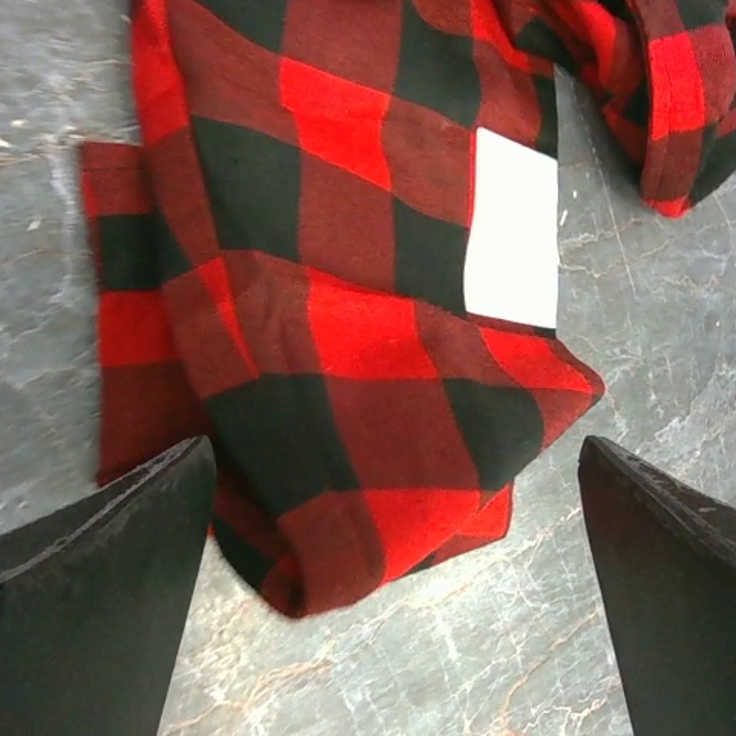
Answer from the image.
**Question:** Would lining up on the garment at (315, 336) mean heading right? Reply YES or NO.
**Answer:** NO

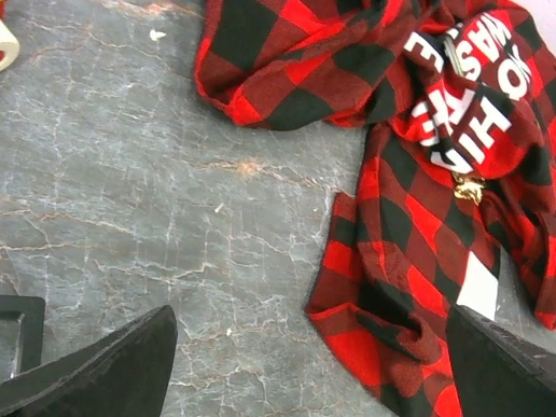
**Question:** Would lining up on the garment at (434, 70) mean heading right? Reply YES or NO.
**Answer:** YES

